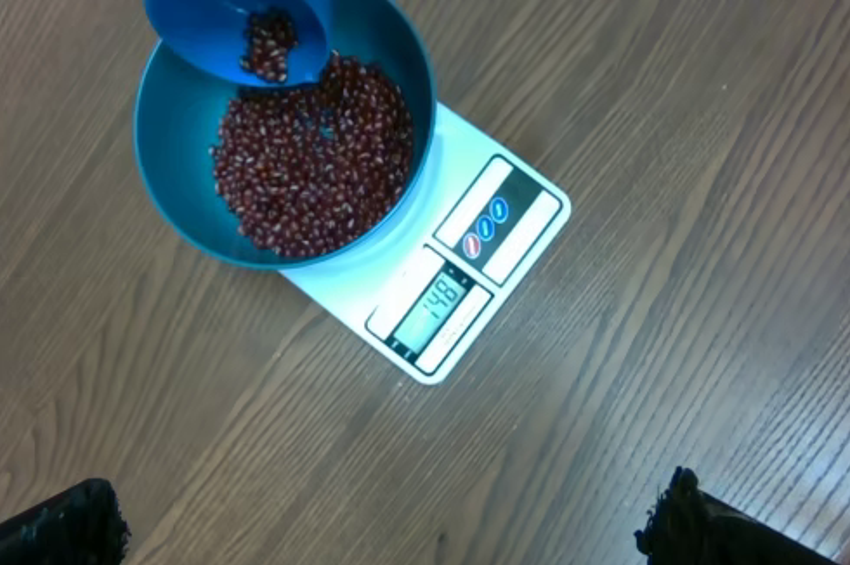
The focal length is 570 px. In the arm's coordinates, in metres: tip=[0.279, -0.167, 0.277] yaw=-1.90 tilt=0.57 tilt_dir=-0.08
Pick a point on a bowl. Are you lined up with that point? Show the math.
Bowl: pixel (184, 96)
Going straight down, the gripper lands at: (461, 403)
Gap right in the image ≈ -0.161 m
Gap up in the image ≈ 0.183 m
Image right, in the arm's axes = (cos(yaw), sin(yaw)) = (cos(-1.90), sin(-1.90)) = (-0.323, -0.946)
Image up, in the arm's axes = (-sin(yaw), cos(yaw)) = (0.946, -0.323)
Move = gap right × image right + gap up × image up = -0.161 × (-0.323, -0.946) + 0.183 × (0.946, -0.323) = (0.225, 0.093) m
New position = tip + move = (0.279, -0.167) + (0.225, 0.093) = (0.504, -0.074) m
Distance to move = √(0.225² + 0.093²) = 0.243 m
Lined up (within 0.02 m)? 0.243 ≥ 0.02, so no
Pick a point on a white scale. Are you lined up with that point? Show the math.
White scale: pixel (417, 288)
Going straight down, the gripper lands at: (461, 403)
Gap right in the image ≈ -0.027 m
Gap up in the image ≈ 0.074 m
Image right, in the arm's axes = (cos(yaw), sin(yaw)) = (cos(-1.90), sin(-1.90)) = (-0.323, -0.946)
Image up, in the arm's axes = (-sin(yaw), cos(yaw)) = (0.946, -0.323)
Move = gap right × image right + gap up × image up = -0.027 × (-0.323, -0.946) + 0.074 × (0.946, -0.323) = (0.079, 0.002) m
New position = tip + move = (0.279, -0.167) + (0.079, 0.002) = (0.358, -0.165) m
Distance to move = √(0.079² + 0.002²) = 0.079 m
Lined up (within 0.02 m)? 0.079 ≥ 0.02, so no
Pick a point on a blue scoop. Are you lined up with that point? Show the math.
Blue scoop: pixel (200, 25)
Going straight down, the gripper lands at: (461, 403)
Gap right in the image ≈ -0.131 m
Gap up in the image ≈ 0.200 m
Image right, in the arm's axes = (cos(yaw), sin(yaw)) = (cos(-1.90), sin(-1.90)) = (-0.323, -0.946)
Image up, in the arm's axes = (-sin(yaw), cos(yaw)) = (0.946, -0.323)
Move = gap right × image right + gap up × image up = -0.131 × (-0.323, -0.946) + 0.200 × (0.946, -0.323) = (0.232, 0.059) m
New position = tip + move = (0.279, -0.167) + (0.232, 0.059) = (0.511, -0.108) m
Distance to move = √(0.232² + 0.059²) = 0.239 m
Lined up (within 0.02 m)? 0.239 ≥ 0.02, so no
